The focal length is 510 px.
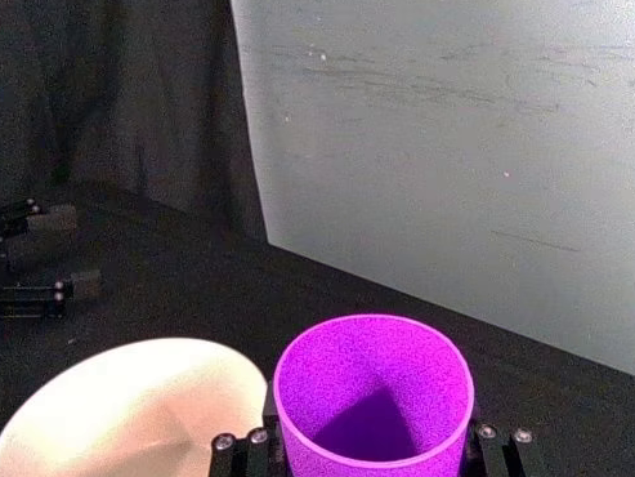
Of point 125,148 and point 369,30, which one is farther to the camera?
point 125,148

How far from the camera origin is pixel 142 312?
1.642 ft

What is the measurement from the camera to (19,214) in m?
0.39

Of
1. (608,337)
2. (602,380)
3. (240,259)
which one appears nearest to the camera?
(602,380)

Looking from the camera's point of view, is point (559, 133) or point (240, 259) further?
point (559, 133)

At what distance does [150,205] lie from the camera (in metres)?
0.73

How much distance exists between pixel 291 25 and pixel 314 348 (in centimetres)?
79.1

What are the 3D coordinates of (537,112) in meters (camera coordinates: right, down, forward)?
(0.288, -0.164, 0.645)

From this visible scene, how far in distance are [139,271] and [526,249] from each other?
0.52 metres

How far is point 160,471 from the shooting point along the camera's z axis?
0.32 m

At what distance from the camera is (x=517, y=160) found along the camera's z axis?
0.69 m

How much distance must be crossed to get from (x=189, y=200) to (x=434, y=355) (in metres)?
0.86

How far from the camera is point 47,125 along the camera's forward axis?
0.82m

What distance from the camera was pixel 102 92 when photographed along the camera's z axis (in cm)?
85.0

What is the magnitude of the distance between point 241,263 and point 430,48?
16.06 inches

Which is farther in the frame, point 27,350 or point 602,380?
point 27,350

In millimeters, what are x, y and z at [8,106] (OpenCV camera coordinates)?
(-475, -203, 778)

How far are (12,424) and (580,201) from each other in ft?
2.13

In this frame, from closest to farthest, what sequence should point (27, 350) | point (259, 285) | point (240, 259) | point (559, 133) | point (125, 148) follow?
point (27, 350) < point (259, 285) < point (240, 259) < point (559, 133) < point (125, 148)

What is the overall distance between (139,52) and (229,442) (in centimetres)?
84.5

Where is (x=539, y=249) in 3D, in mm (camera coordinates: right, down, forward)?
(316, 16, 715)

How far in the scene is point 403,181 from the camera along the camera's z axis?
81.4cm

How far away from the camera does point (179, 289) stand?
534 millimetres
